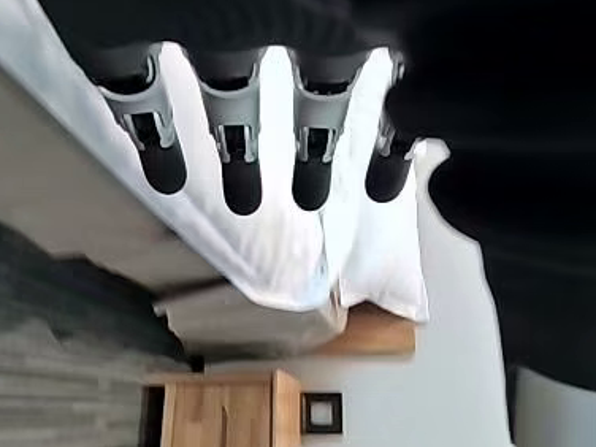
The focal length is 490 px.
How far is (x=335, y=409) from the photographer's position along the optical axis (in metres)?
1.441

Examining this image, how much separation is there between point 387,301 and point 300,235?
2.469 ft

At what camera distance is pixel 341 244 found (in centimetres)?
89.6

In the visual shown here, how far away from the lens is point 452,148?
7.8cm

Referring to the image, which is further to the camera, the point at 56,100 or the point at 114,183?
the point at 114,183

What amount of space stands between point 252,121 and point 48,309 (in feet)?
3.360

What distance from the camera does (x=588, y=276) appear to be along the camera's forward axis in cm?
7.4

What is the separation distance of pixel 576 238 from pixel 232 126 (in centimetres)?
10.5

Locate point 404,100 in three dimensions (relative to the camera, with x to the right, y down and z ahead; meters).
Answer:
(0.015, -0.017, 0.074)

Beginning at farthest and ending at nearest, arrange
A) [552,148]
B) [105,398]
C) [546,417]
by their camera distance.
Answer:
[105,398]
[546,417]
[552,148]

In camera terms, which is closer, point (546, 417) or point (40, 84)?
point (546, 417)

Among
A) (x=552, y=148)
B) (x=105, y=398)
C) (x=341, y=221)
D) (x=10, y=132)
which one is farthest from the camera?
(x=105, y=398)

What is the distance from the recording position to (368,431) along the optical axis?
1.420 m

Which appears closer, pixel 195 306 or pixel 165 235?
pixel 165 235

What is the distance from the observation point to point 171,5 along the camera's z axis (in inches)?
3.16

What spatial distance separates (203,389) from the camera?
1277 mm

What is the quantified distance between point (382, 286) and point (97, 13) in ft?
4.491

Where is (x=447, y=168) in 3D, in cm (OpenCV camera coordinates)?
(2.5, -0.9, 8.4)

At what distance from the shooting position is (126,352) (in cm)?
125.8

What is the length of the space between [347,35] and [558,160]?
3.6 cm

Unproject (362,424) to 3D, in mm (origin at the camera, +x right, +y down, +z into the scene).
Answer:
(195, 610, 1432)

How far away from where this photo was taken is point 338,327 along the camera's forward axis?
132.4cm

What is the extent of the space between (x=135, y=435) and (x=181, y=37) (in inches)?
53.91
